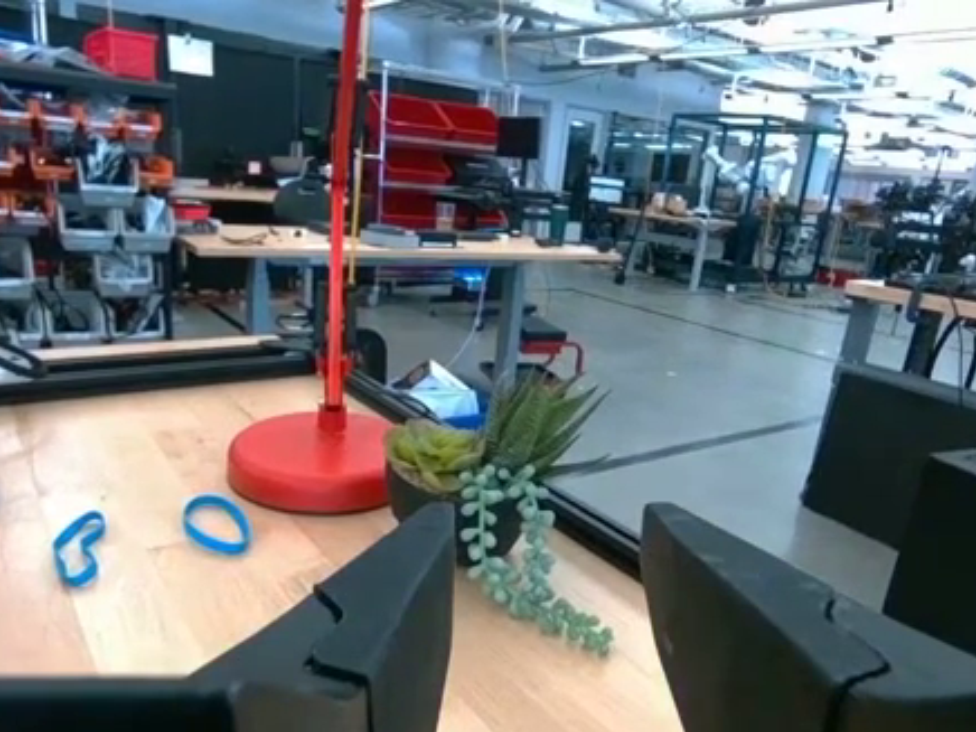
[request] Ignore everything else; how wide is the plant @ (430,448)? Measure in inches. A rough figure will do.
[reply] It measures about 2 in.
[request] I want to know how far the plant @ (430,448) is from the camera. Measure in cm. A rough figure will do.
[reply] It's roughly 45 cm from the lens.
